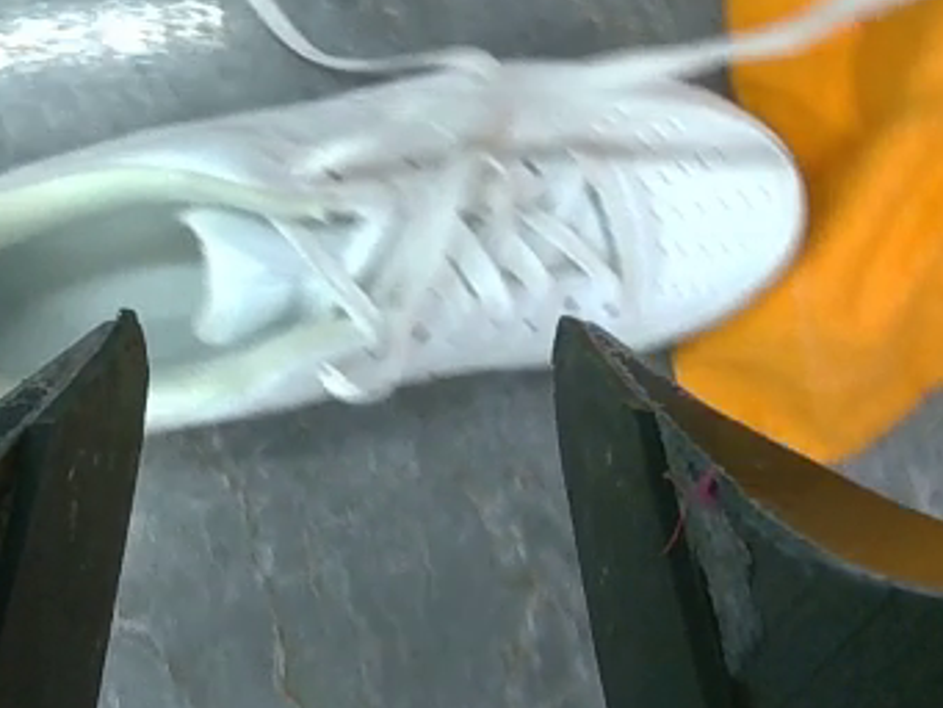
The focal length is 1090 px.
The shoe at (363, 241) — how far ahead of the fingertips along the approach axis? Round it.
About 8 centimetres.
